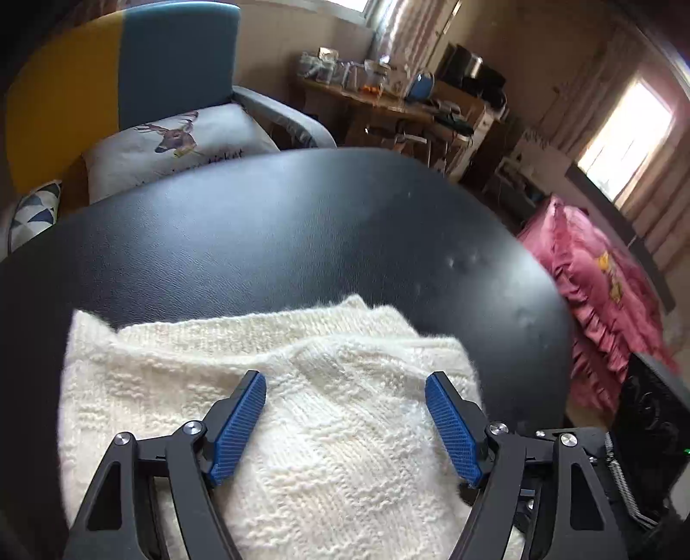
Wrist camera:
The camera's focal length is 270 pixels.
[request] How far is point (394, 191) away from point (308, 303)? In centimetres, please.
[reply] Around 25.9 centimetres, point to point.
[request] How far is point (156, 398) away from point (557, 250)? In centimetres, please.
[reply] Around 102.6 centimetres, point to point.
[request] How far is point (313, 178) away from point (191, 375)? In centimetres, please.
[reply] Around 29.9 centimetres, point to point.
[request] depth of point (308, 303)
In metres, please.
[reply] It's roughly 0.211 metres from the lens.
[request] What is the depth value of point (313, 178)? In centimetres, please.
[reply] Around 32.8 centimetres.
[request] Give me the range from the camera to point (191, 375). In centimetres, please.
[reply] Estimated at 11.0 centimetres.
